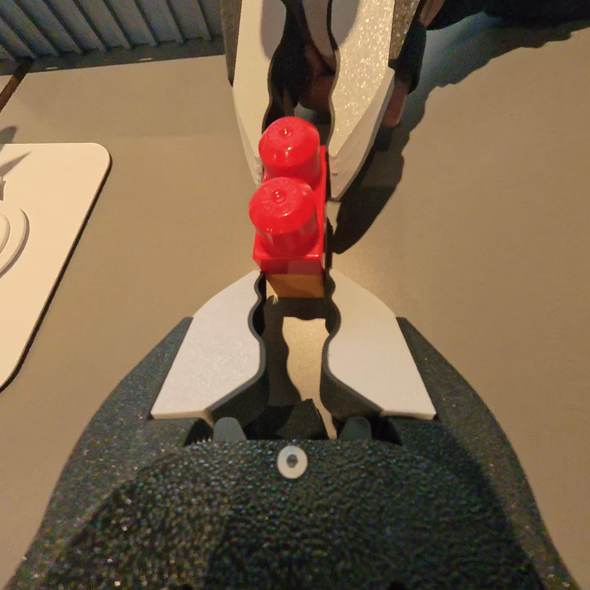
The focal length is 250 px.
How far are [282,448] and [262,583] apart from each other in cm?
1.9

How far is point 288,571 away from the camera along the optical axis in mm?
37

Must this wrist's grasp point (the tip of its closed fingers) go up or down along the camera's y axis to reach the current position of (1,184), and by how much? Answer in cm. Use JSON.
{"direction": "up", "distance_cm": 9.4}

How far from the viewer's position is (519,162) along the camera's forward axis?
17.1 centimetres

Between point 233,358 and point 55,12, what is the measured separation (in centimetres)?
42.8

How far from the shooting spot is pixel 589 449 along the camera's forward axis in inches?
4.63

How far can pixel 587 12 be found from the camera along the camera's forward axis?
7.96 inches

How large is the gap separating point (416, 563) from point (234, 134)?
0.870ft

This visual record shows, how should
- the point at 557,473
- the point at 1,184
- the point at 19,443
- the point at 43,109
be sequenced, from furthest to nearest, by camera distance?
1. the point at 43,109
2. the point at 1,184
3. the point at 19,443
4. the point at 557,473

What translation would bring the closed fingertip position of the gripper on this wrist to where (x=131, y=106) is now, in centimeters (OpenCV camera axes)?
(-16.3, -18.2, 9.6)

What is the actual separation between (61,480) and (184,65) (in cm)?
36.0

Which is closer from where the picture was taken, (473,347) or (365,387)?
(365,387)

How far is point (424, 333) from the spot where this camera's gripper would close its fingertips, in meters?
0.083

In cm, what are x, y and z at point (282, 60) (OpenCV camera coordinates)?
(-0.6, -11.9, 12.6)

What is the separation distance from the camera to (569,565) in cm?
10.6

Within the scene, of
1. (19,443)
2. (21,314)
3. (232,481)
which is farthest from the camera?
(21,314)

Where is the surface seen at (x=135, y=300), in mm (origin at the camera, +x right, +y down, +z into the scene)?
(-114, 4, 177)

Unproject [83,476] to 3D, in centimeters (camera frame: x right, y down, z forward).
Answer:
(-4.3, 3.7, 5.0)

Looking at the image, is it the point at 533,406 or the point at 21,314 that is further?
the point at 21,314

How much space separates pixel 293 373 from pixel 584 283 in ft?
0.573

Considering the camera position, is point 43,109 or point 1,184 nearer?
point 1,184

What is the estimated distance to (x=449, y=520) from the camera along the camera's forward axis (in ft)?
0.138

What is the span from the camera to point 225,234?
0.185 metres

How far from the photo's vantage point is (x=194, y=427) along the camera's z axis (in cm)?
5.6

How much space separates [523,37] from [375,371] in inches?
12.59

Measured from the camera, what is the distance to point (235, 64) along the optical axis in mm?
128

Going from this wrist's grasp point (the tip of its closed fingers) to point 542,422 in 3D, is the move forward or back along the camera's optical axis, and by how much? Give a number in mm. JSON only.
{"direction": "back", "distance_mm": 29}
